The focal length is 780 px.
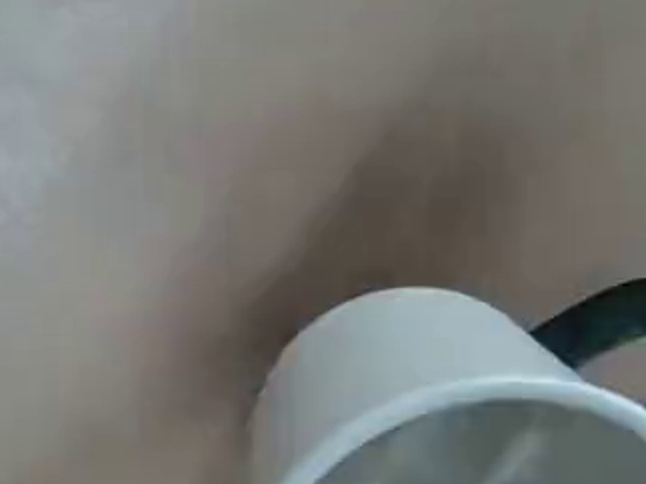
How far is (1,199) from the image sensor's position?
217 millimetres

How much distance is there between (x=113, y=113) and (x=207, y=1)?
0.04 metres

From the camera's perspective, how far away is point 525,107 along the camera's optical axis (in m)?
0.23

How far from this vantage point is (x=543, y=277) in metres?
0.24

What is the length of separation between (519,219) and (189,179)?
0.10m

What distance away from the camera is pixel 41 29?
209 mm

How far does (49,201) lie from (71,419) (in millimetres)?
67

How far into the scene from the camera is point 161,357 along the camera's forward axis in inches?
9.06

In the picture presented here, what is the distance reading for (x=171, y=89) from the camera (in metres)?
0.21

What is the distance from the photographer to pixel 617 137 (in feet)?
0.75

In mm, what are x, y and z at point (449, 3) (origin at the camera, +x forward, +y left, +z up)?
(218, -34, 65)

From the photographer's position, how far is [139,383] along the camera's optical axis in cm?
23.1

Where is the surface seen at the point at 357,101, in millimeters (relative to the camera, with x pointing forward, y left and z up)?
(221, -9, 39)

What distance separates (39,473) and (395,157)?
14.6 centimetres
